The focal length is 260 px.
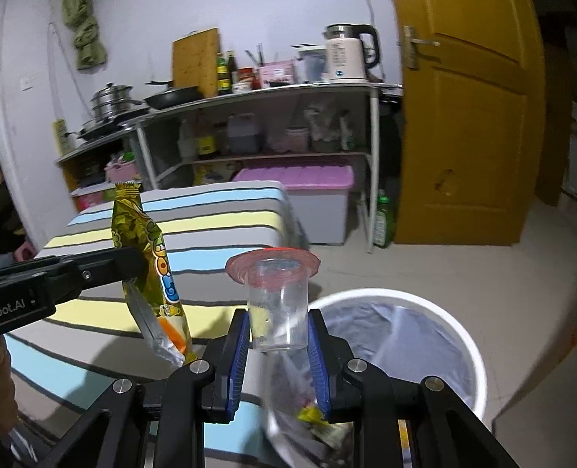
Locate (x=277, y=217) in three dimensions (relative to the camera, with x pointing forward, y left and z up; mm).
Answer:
(416, 18, 26)

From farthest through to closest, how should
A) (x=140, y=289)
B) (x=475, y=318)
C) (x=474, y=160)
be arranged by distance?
(x=474, y=160), (x=475, y=318), (x=140, y=289)

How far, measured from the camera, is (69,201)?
1188 mm

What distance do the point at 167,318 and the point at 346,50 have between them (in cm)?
92.1

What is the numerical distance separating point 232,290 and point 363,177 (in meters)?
1.191

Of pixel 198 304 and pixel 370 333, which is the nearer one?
pixel 198 304

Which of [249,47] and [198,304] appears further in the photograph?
[249,47]

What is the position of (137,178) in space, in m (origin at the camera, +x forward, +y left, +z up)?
(1.072, 0.721, 0.283)

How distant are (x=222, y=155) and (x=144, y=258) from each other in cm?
127.0

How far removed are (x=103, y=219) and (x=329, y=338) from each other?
0.609m

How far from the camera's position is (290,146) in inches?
47.45

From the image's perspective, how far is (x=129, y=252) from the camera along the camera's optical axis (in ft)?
0.424

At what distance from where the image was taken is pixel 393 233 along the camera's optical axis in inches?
45.20

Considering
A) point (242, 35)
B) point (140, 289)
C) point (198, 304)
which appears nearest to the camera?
point (140, 289)

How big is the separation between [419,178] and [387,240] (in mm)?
328

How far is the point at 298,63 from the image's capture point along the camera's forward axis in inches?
38.44

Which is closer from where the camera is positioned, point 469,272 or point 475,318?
point 475,318

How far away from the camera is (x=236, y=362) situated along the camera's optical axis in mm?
79

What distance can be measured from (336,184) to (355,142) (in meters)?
0.330

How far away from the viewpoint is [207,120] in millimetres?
1238

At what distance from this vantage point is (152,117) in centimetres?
94.9

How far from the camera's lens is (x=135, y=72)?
1.199m

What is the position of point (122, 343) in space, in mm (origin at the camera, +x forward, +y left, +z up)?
(213, 175, -113)
